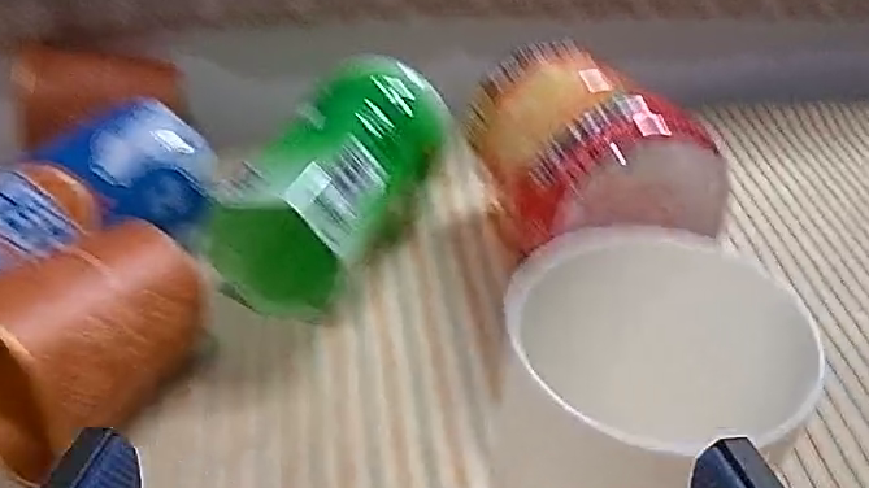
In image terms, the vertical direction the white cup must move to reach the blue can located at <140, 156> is up.
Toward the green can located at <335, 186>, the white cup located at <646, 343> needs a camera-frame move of 9.1 centimetres to the left, 4.7 centimetres up and 9.2 centimetres forward.
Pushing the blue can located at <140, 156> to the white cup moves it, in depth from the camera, closer
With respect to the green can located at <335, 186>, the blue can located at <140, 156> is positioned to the left in the frame.
